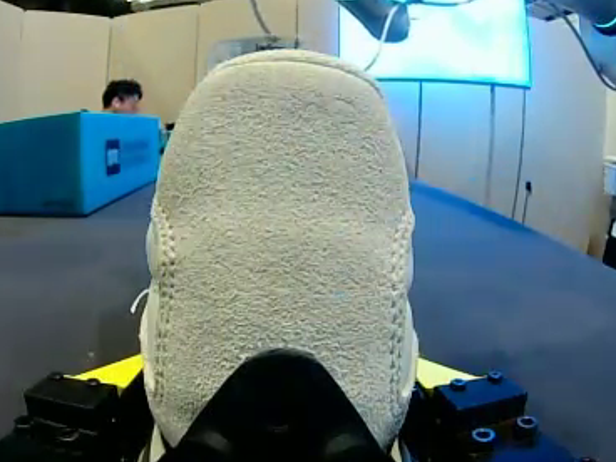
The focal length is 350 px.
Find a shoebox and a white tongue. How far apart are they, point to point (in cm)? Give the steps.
Shoebox: pixel (59, 164), depth ~ 40.6 cm
White tongue: pixel (278, 238), depth ~ 8.4 cm
Difference across the image ~ 30.4 cm
Depth difference = 40.6 - 8.4 = 32.2 cm
Distance = sqrt(difference across the image**2 + depth difference**2) = sqrt(30.4**2 + 32.2**2) = 44.3 cm
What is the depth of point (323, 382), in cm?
7.2
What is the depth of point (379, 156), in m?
0.09
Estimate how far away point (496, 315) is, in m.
0.20
